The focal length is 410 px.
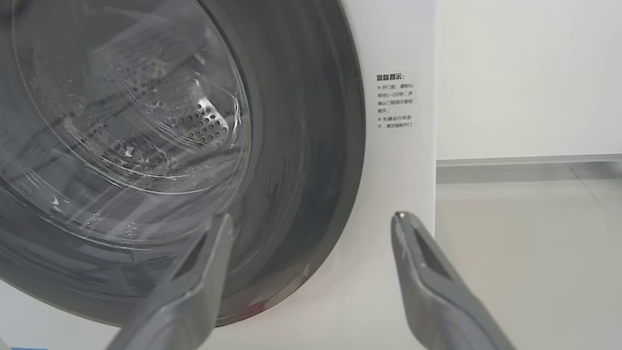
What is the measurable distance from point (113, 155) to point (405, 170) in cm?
31.6

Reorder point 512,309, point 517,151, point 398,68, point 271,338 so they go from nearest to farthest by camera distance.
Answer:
1. point 398,68
2. point 271,338
3. point 512,309
4. point 517,151

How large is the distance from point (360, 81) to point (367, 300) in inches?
10.28

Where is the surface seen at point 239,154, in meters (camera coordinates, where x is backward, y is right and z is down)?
(-0.393, -0.069, -0.019)

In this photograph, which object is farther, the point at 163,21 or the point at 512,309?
the point at 512,309

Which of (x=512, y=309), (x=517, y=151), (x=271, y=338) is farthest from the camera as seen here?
(x=517, y=151)

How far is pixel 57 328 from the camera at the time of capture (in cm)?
54.1

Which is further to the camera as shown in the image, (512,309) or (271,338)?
(512,309)

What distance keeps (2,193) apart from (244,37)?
33.0 cm

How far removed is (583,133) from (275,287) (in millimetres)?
920

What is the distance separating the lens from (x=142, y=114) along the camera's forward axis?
0.434m

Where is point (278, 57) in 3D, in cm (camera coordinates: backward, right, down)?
(-32.4, -2.5, -9.0)

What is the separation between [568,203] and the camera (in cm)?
99.0

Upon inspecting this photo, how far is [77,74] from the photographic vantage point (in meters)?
0.423

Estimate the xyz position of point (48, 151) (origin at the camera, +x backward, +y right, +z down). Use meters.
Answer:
(-0.452, -0.286, -0.025)

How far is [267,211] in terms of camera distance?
0.382m

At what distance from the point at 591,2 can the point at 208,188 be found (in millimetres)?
880

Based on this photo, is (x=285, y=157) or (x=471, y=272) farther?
(x=471, y=272)

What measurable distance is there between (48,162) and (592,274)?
3.003 feet

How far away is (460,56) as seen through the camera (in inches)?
37.33

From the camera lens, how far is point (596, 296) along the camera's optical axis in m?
0.702

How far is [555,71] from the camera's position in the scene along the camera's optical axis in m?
0.913

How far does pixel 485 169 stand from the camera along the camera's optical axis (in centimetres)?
121.8
